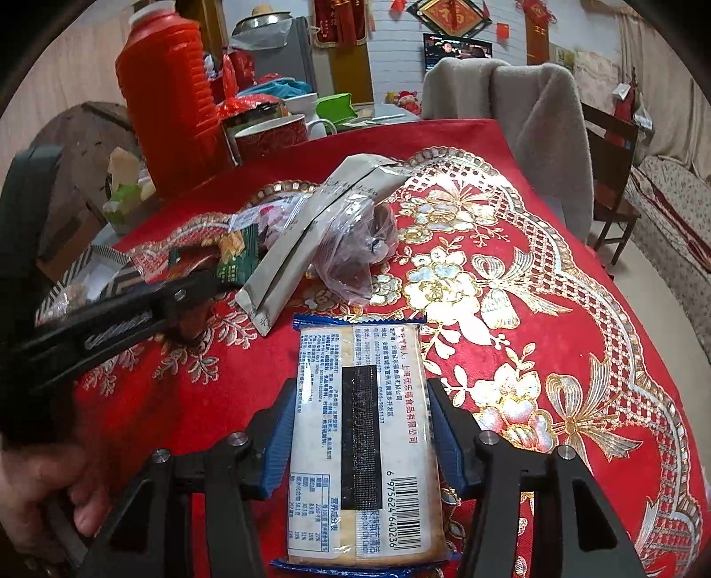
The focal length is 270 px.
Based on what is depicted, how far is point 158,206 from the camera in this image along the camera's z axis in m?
0.335

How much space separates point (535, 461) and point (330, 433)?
0.075m

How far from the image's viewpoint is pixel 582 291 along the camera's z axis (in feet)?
0.506

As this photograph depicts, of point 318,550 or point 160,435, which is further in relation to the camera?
point 160,435

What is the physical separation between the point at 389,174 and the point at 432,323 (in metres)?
0.099

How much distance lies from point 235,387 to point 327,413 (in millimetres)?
69

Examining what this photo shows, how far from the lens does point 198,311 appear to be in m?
0.154

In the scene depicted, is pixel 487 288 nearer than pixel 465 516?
No

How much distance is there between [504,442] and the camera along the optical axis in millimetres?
69

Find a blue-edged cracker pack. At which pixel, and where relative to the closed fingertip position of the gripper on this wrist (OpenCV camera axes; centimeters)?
[362,439], offset (0.1, 1.0, -3.3)

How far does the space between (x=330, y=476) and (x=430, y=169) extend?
0.965ft

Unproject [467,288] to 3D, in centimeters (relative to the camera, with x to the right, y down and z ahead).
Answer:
(7.2, -1.8, 16.8)

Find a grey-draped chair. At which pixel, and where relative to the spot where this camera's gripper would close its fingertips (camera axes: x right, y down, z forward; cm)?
[533,116], offset (22.1, -28.7, 9.0)

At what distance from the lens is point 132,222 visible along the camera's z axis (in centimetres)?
30.2

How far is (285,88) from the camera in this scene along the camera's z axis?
0.869 meters

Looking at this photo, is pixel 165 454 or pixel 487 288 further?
pixel 487 288

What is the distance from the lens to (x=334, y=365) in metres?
0.117

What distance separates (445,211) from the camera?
0.229 meters

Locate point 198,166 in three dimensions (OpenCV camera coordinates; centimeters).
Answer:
(-20.5, -19.5, 27.4)
